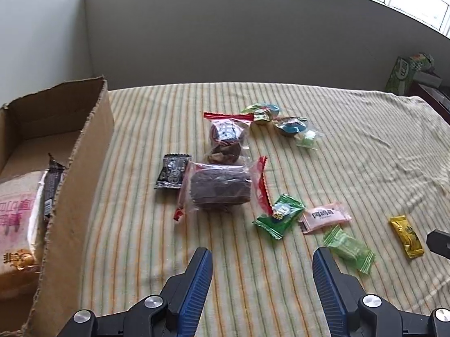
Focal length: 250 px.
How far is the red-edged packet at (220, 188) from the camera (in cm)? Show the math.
Real size: about 6.7 cm
Edge pixels: (180, 191), (265, 185)
Apparent size = sqrt((265 - 180)^2 + (191 - 185)^2) = 85 px
Distance = focal length * real size / apparent size = 250 * 6.7 / 85 = 19.7 cm
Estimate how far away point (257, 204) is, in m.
0.218
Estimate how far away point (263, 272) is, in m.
0.175
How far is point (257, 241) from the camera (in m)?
0.192
